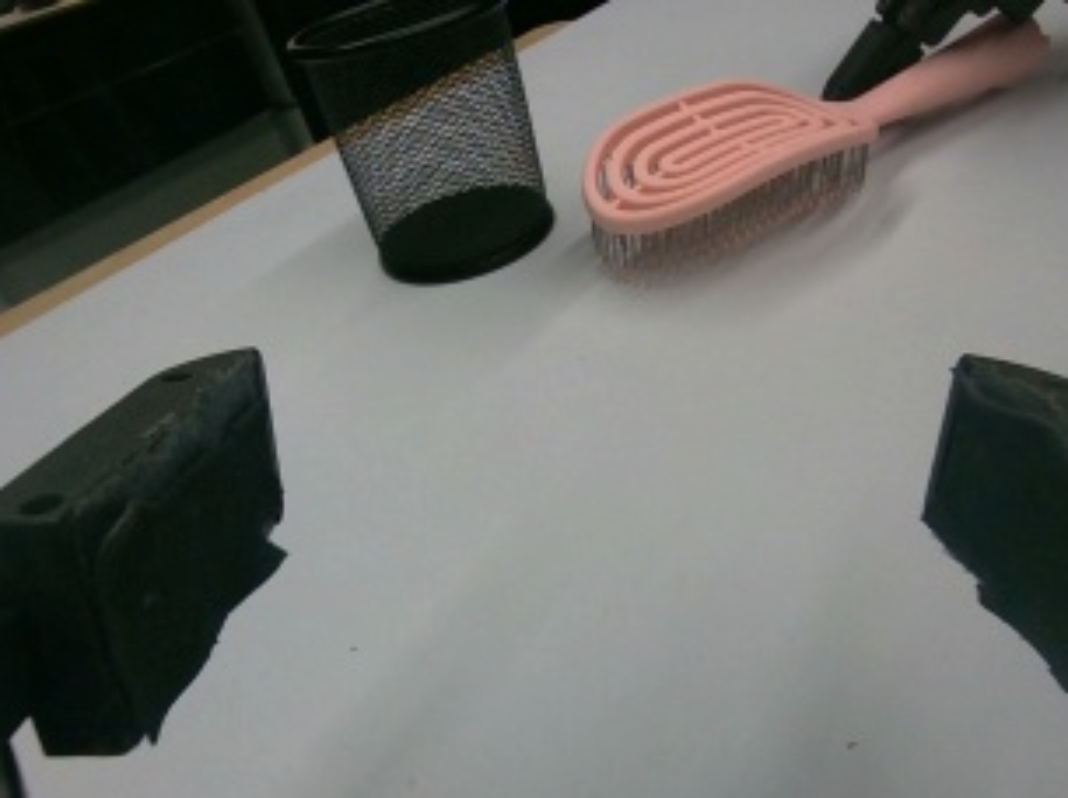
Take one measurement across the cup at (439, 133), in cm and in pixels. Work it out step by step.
Real span ≈ 7.8 cm
Edge pixels: (344, 161), (526, 109)
Span in pixels = √((526 - 344)² + (161 - 109)²) = 189 px
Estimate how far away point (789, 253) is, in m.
0.289
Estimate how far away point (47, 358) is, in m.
0.366
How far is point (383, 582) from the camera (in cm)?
20.4
